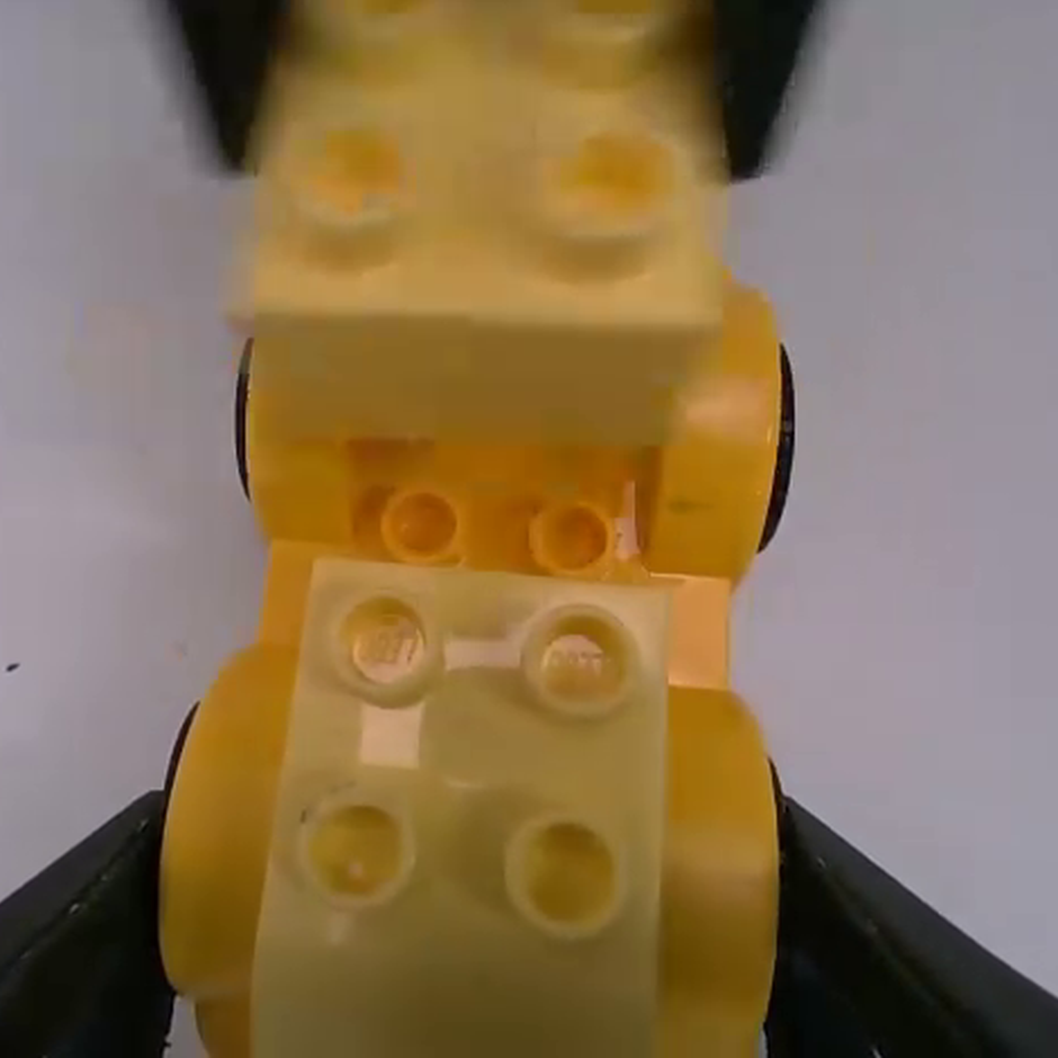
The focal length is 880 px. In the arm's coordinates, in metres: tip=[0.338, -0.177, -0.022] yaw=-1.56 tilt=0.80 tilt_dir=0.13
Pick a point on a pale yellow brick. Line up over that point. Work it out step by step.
Pale yellow brick: pixel (480, 800)
Going straight down, the gripper lands at: (458, 845)
Offset right in the image ≈ 0.005 m
Offset up in the image ≈ 0.004 m
Image right, in the arm's axes = (cos(yaw), sin(yaw)) = (cos(-1.56), sin(-1.56)) = (0.011, -1.000)
Image up, in the arm's axes = (-sin(yaw), cos(yaw)) = (1.000, 0.011)
Move = offset right · image right + offset up · image up = 0.005 · (0.011, -1.000) + 0.004 · (1.000, 0.011) = (0.004, -0.005) m
New position = tip + move = (0.338, -0.177) + (0.004, -0.005) = (0.342, -0.182) m
Distance to move = √(0.004² + (-0.005)²) = 0.006 m
Already lined up (within 0.02 m)? 0.006 < 0.02, so yes
